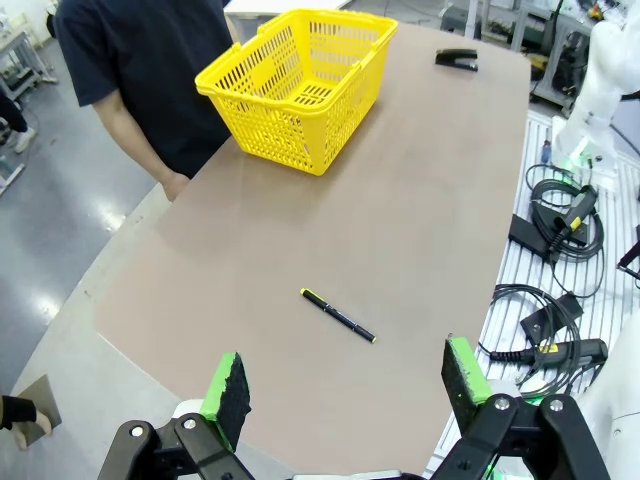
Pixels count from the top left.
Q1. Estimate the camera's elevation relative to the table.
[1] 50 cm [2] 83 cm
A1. 1

